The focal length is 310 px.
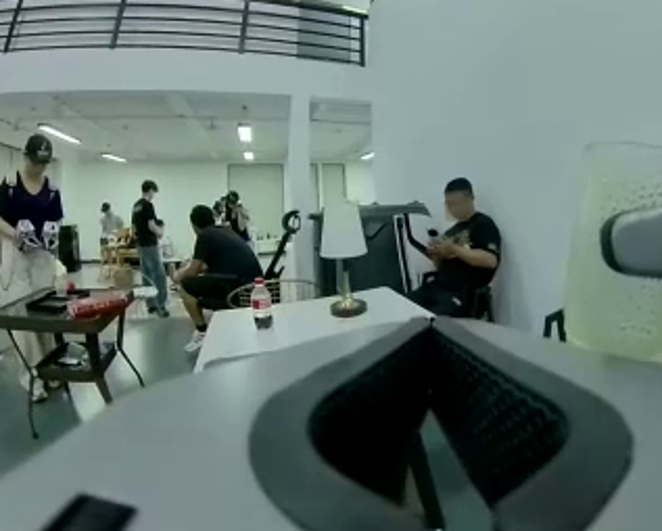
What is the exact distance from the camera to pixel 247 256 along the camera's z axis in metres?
2.552

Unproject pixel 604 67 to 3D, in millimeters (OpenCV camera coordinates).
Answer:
(1151, -787, 821)

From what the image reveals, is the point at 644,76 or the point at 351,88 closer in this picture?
the point at 644,76

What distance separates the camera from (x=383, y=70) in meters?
2.925

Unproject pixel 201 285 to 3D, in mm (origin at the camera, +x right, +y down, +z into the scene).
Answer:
(-945, 169, 2428)

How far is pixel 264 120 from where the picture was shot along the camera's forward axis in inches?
180.23

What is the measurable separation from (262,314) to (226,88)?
299.9 cm

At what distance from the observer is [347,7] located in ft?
14.233

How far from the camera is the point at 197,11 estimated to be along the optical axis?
9.698 ft

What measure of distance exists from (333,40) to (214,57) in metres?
1.484

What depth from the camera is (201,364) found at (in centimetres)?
88.3

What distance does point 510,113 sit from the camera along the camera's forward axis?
1.417 m

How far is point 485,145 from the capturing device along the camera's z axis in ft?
5.493

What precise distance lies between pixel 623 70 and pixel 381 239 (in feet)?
5.465

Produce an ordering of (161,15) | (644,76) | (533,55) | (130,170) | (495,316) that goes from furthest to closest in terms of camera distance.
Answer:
1. (130,170)
2. (161,15)
3. (495,316)
4. (533,55)
5. (644,76)

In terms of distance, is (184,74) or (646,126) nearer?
(646,126)

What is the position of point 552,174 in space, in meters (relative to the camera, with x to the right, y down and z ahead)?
(1.081, -0.398, 1.255)

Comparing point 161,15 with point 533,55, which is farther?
point 161,15

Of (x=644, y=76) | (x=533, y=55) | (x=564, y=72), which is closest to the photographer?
(x=644, y=76)

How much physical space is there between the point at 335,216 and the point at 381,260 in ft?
3.525

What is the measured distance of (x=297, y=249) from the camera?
350.9 cm

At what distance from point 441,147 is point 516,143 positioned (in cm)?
76.0

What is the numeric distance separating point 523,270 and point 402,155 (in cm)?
165.7
